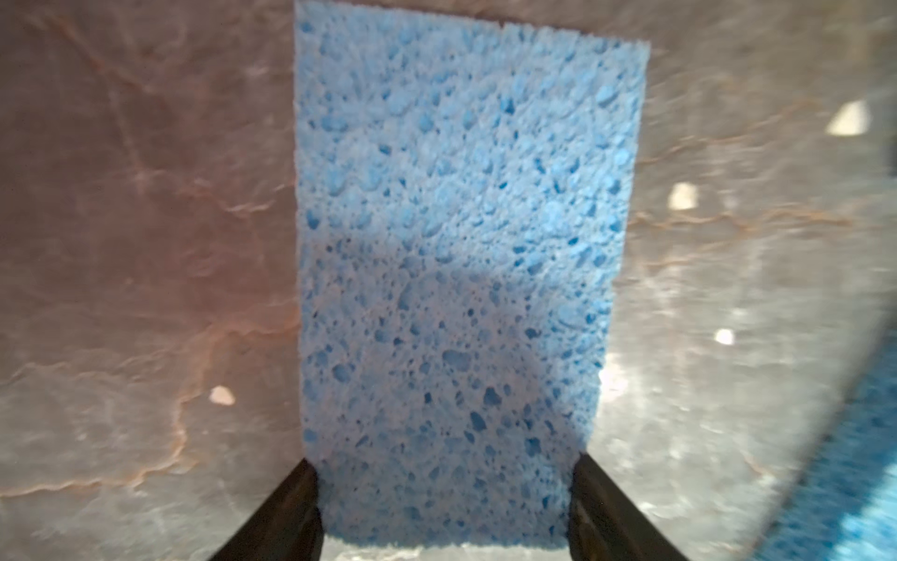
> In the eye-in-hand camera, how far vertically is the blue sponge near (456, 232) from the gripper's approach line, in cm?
Up by 6.3 centimeters.
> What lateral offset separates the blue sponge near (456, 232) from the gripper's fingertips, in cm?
Right by 0.3 centimeters.
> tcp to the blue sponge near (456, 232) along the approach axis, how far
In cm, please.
0.9 centimeters.
